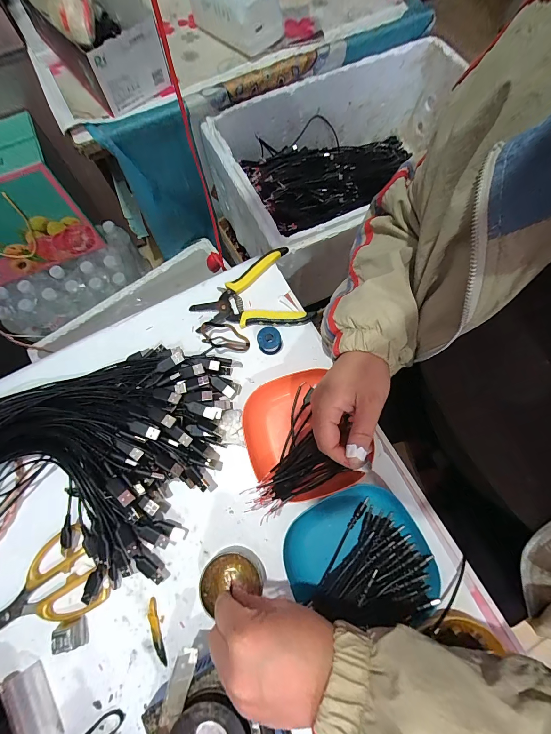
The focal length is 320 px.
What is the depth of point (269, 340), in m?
0.407
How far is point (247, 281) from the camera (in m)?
0.440
